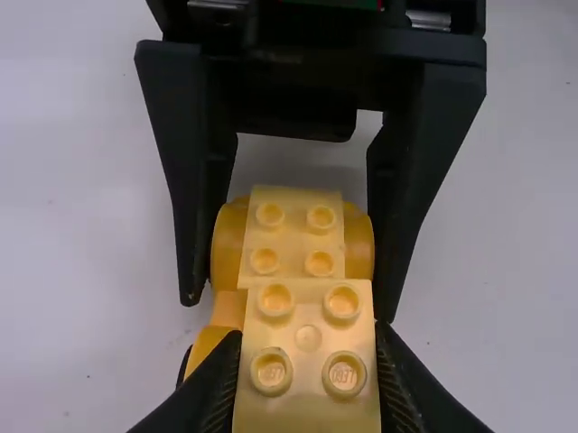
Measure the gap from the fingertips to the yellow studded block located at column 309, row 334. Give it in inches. 0.5 inches
